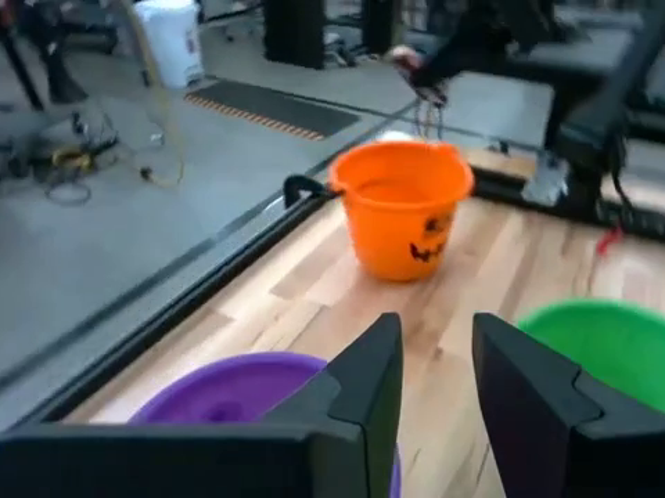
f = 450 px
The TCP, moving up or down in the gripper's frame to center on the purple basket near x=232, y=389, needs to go 13.8 centimeters down.
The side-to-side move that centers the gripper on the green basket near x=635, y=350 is 19.0 centimeters to the right.
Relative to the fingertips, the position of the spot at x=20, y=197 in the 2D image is higher.
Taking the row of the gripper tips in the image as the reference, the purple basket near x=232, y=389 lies below it.
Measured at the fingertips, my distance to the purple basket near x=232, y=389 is 24.6 centimeters.
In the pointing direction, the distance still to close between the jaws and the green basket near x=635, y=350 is 23.1 centimeters.
